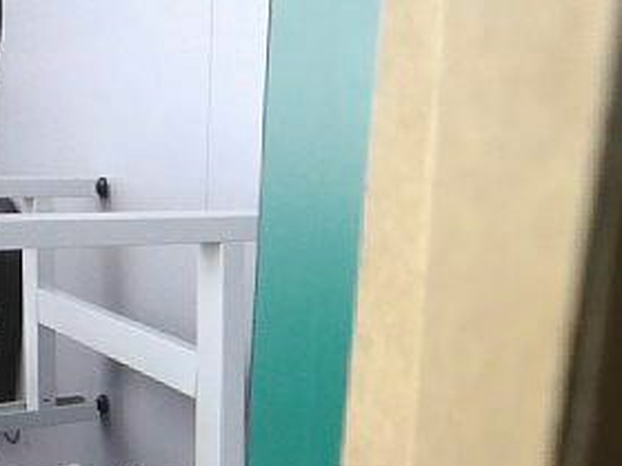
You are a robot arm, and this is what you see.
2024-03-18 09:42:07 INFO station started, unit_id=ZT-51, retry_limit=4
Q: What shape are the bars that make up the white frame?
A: They are long, straight bars with flat sides and squared edges.
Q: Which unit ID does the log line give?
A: The log line gives the unit ID as ZT-51.
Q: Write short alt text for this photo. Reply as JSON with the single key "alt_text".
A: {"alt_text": "A white frame against a pale wall, with a green strip and a tan panel close to the camera."}
Q: Which sits in front relative to the camera, the surface at <112, 325> or the surface at <227, 338>? Reply in plain English.
A: Between the surface at <112, 325> and the surface at <227, 338>, the lens is nearest to the surface at <227, 338>.
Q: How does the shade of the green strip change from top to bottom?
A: It goes from a paler green at the top to a deeper green at the bottom.
